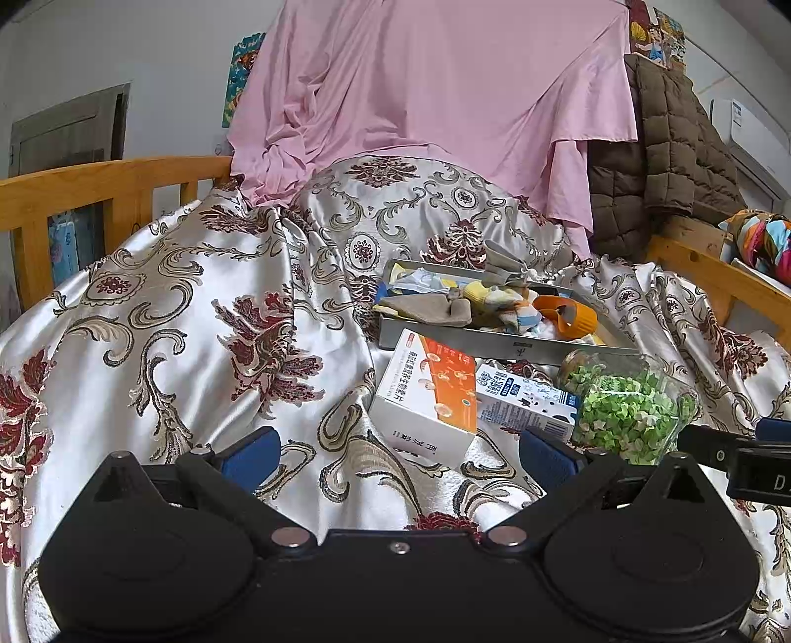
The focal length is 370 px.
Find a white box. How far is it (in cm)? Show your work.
Pixel: (424, 400)
Opposite edges: (381, 379), (476, 421)
Size in pixels = sqrt((476 - 381)**2 + (421 - 379)**2) = 104 px
Actual size ~ 7.5 cm
Depth = focal length * actual size / size in pixels = 370 * 7.5 / 104 = 26.7 cm
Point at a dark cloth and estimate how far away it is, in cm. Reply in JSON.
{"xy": [680, 168], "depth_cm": 61.8}
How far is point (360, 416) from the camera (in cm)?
22.9
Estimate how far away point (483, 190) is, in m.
0.792
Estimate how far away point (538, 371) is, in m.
0.405
